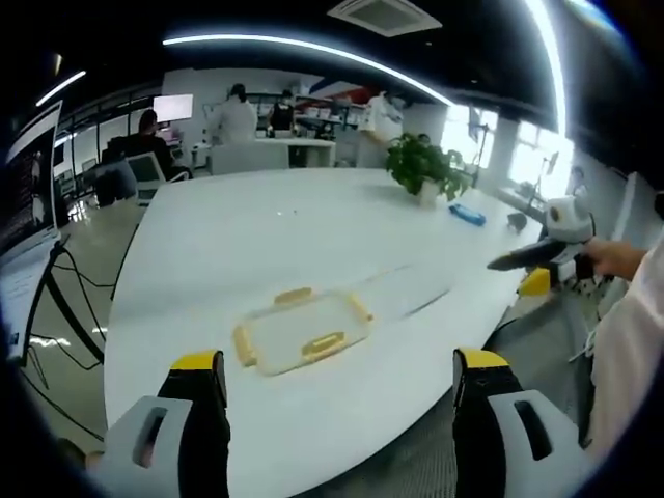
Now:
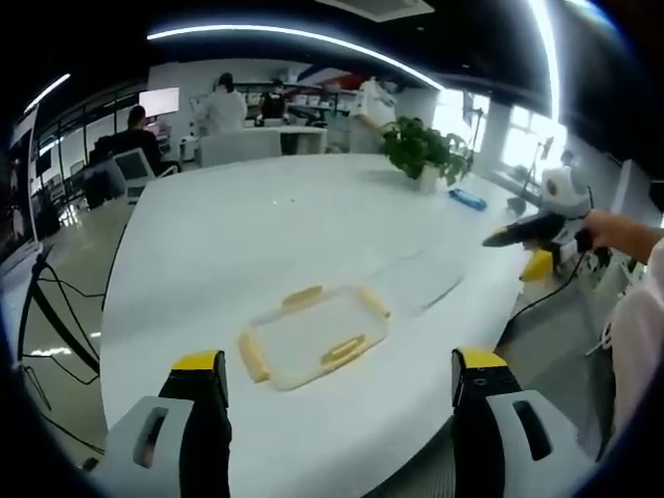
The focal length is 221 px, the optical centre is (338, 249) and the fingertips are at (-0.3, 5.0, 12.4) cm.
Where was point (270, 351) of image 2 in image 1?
[260, 341]
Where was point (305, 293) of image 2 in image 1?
[296, 293]
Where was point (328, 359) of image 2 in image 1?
[309, 350]
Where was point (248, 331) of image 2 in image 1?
[242, 324]
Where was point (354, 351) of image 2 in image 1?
[333, 346]
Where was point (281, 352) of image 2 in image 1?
[270, 343]
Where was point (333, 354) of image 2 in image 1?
[314, 345]
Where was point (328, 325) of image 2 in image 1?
[313, 322]
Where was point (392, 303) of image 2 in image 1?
[376, 308]
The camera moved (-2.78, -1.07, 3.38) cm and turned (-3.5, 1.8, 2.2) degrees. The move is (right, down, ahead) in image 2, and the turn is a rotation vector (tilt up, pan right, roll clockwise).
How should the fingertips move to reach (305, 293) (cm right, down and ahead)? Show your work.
Same point in image 1: (296, 293)
Lens distortion: too large to triangulate
Depth ≈ 29.4 cm
Right of the camera ≈ -4.5 cm
Down from the camera ≈ 6.0 cm
From the fingertips = (right, down, depth) - fingertips = (-4.5, 6.0, 29.4) - (-0.3, 5.0, 12.4) = (-4.2, 1.0, 17.0) cm
Is that point where the fingertips would close? no
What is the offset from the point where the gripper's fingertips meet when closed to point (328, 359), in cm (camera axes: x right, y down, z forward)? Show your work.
Same point in image 1: (309, 350)
Lens distortion: small
Without the rotation = (309, 350) rotated by (3.5, -1.8, -2.2) degrees = (306, 336)
Disparity in y = 336 - 359 = -23 px
Pixels from centre = 336 - 249 = 87 px
Depth = (focal length × move down - pixels from centre × move ahead) / disparity = (221 × (-1.07) - 87 × 3.38) / (-23) = (-236.47 - 294.06) / (-23) = -530.53 / (-23) = 23.1 cm
Right of the camera ≈ -1.2 cm
Down from the camera ≈ 12.7 cm
From the fingertips = (right, down, depth) - fingertips = (-1.2, 12.7, 23.1) - (-0.3, 5.0, 12.4) = (-0.9, 7.7, 10.7) cm
Is that point where the fingertips would close? no
